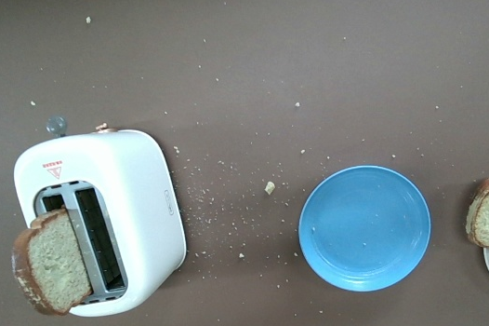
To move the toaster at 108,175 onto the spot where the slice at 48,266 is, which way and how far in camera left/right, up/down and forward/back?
Left: 5.1 cm, down: 9.9 cm, back: 2.7 cm.
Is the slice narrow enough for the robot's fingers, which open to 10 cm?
Yep.
